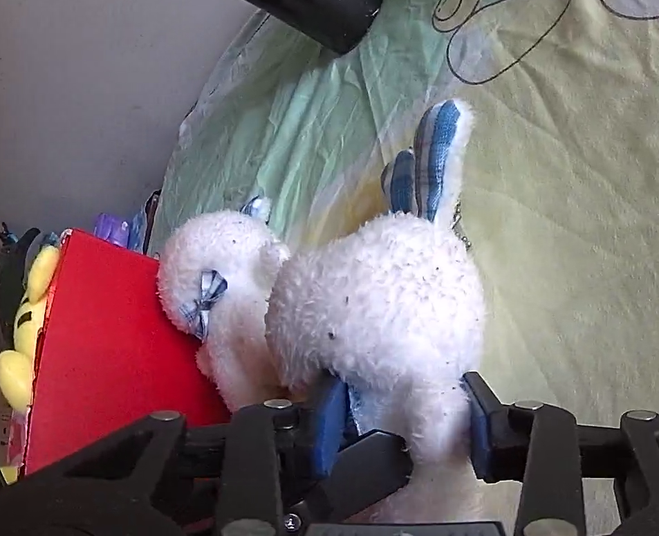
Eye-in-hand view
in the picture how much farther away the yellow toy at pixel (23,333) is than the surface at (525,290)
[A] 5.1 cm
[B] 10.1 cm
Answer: B
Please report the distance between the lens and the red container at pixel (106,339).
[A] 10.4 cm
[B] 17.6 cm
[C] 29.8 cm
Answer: C
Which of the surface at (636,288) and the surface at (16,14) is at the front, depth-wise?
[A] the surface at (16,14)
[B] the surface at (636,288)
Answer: B
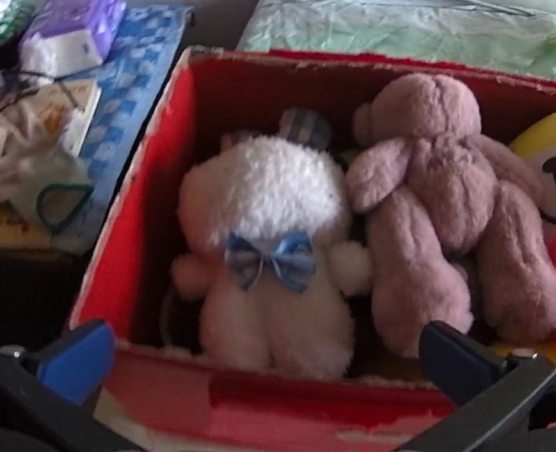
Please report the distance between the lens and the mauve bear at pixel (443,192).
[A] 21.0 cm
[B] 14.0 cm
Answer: A
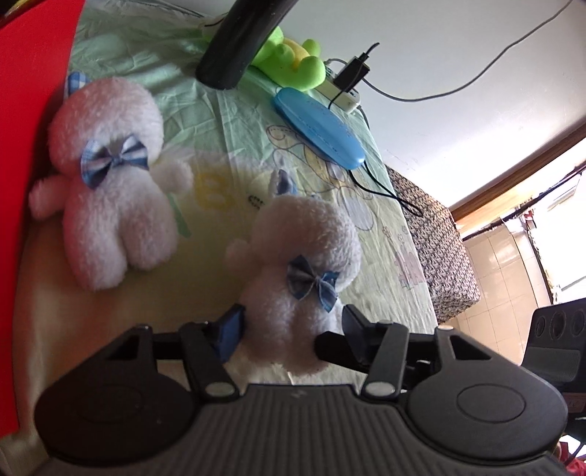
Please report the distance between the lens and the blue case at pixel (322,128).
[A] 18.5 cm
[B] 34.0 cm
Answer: B
